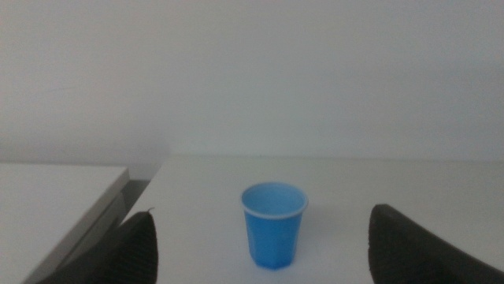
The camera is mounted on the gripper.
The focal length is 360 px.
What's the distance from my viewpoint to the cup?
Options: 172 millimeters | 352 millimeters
352 millimeters

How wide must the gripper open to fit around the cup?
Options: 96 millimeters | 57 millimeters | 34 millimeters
57 millimeters

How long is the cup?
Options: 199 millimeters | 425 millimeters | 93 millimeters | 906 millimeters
93 millimeters

